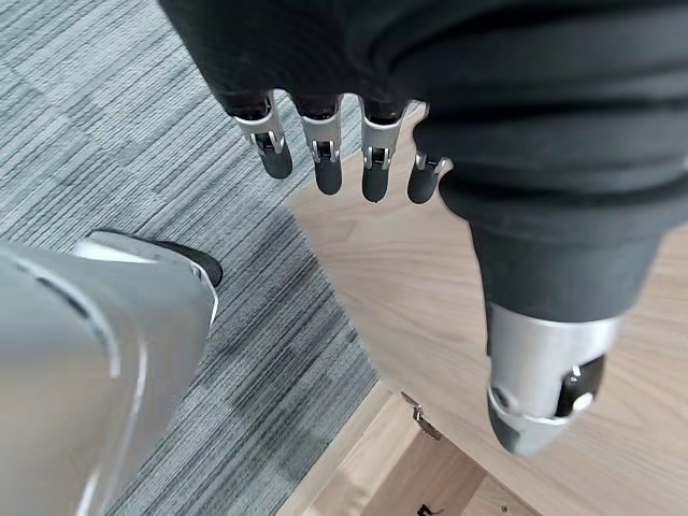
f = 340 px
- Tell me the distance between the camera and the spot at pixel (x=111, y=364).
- About 0.179 m
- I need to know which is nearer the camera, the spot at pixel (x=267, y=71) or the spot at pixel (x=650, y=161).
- The spot at pixel (x=650, y=161)
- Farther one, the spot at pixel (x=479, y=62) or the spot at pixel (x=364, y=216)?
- The spot at pixel (x=364, y=216)
